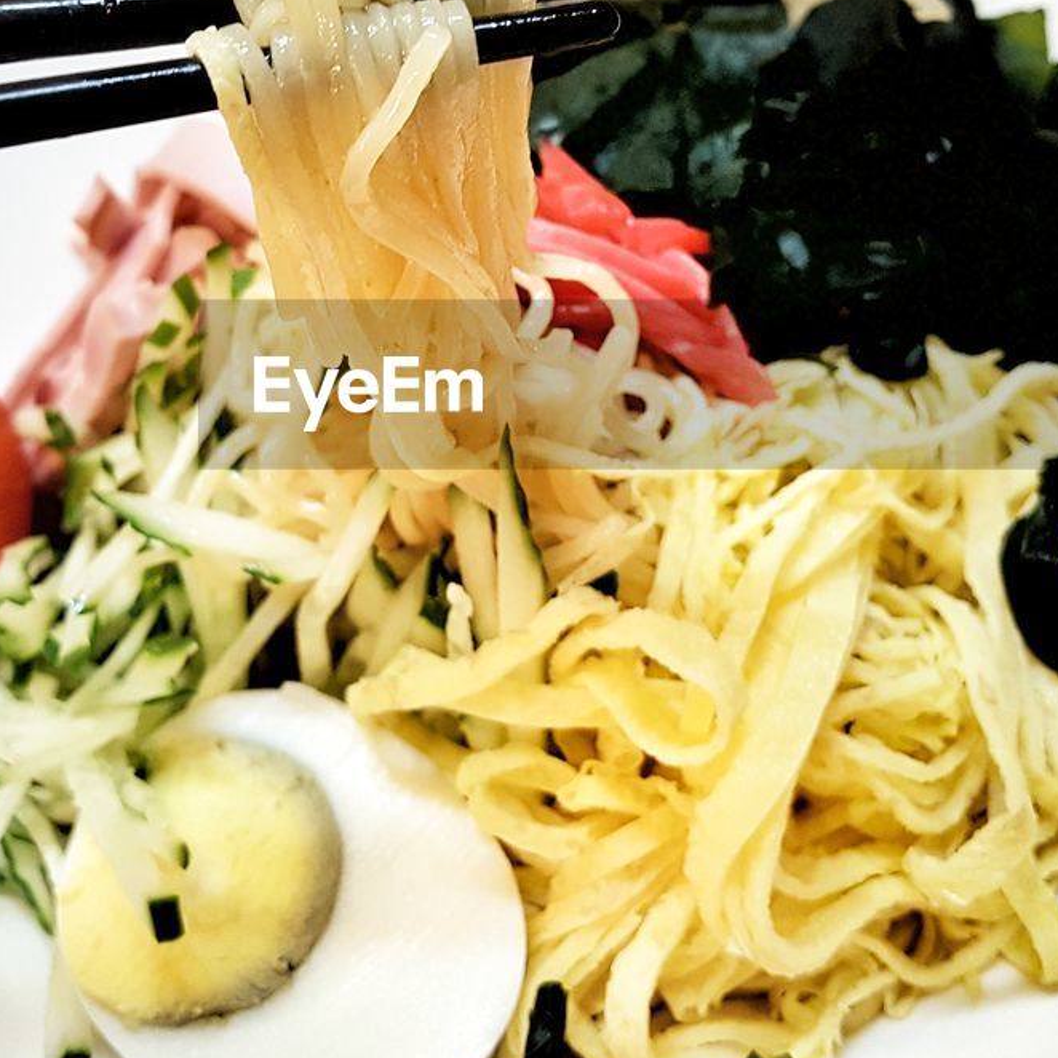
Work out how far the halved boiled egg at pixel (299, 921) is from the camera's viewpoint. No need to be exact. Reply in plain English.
The z-distance from the camera to the halved boiled egg at pixel (299, 921) is 23 centimeters.
